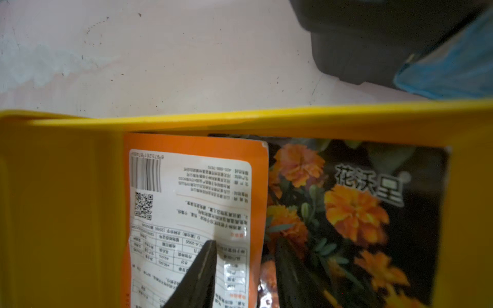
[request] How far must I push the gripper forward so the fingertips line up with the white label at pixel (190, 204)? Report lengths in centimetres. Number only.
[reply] 1.6
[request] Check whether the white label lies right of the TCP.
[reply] no
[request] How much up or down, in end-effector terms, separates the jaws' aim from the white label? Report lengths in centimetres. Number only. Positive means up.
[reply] +1.5
